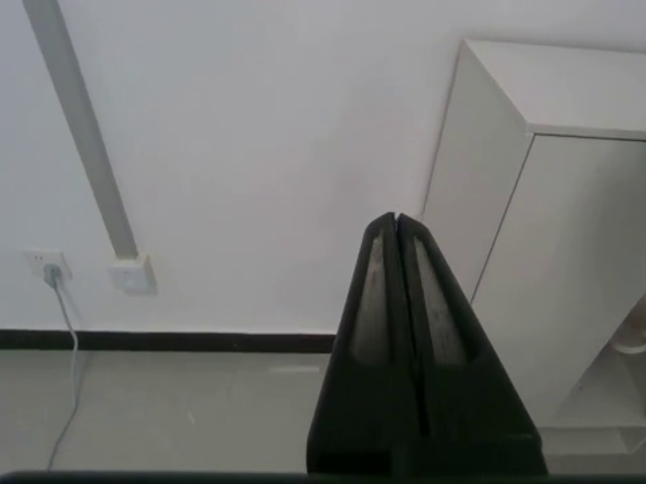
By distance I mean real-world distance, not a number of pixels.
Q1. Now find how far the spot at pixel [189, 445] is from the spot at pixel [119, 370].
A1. That's roughly 8.7 inches.

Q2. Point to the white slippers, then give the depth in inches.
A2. The camera can't see the white slippers from here.

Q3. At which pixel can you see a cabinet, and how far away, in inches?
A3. [578, 93], 15.4 inches

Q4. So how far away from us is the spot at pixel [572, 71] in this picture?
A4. About 17.4 inches from the camera.

